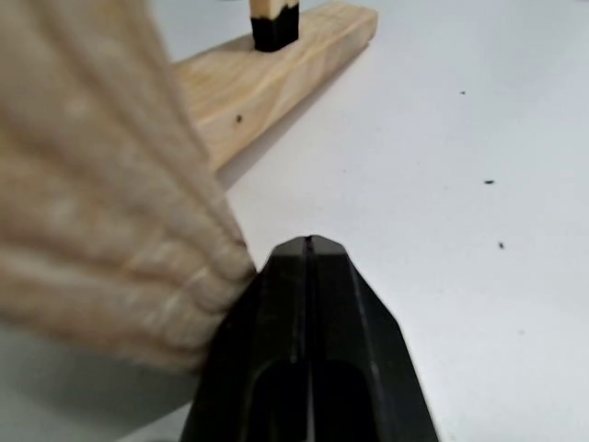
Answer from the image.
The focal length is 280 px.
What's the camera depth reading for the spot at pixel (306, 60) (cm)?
Around 13.7 cm.
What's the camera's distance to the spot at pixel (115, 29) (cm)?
Around 4.6 cm.
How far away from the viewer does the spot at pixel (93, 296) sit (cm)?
Around 5.0 cm.
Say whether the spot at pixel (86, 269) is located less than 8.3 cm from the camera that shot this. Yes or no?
Yes.
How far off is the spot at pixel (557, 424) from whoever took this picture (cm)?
Around 7.3 cm.
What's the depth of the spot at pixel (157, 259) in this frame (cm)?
Around 5.9 cm.
